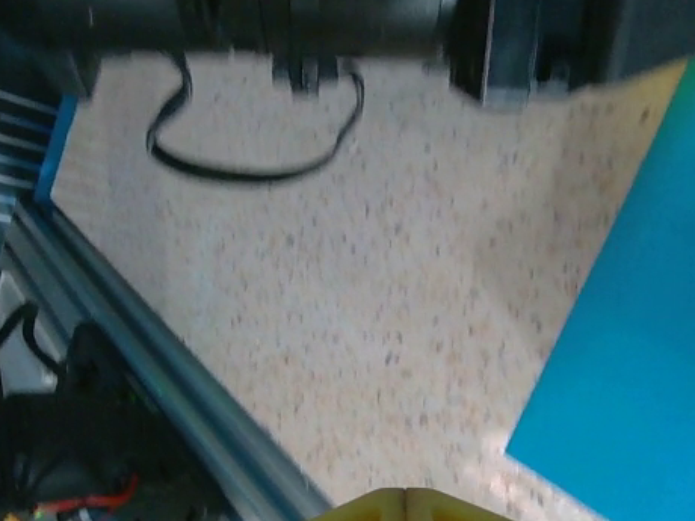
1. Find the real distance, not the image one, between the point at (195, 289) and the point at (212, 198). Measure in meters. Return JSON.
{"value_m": 0.053}
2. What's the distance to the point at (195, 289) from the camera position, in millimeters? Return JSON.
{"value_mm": 351}
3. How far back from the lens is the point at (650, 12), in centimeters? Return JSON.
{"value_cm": 13.6}
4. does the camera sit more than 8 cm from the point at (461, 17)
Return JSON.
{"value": true}
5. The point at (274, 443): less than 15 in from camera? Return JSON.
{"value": true}
